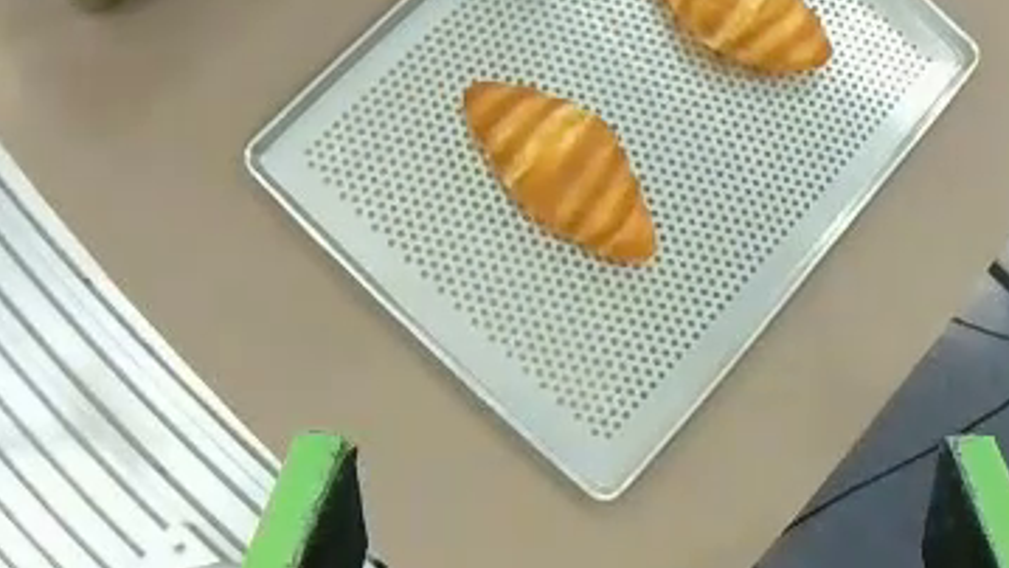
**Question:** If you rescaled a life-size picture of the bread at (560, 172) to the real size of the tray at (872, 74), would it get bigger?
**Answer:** Yes

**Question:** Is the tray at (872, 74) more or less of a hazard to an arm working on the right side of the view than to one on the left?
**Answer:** More

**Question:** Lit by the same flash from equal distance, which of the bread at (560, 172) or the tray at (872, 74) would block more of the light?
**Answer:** The tray

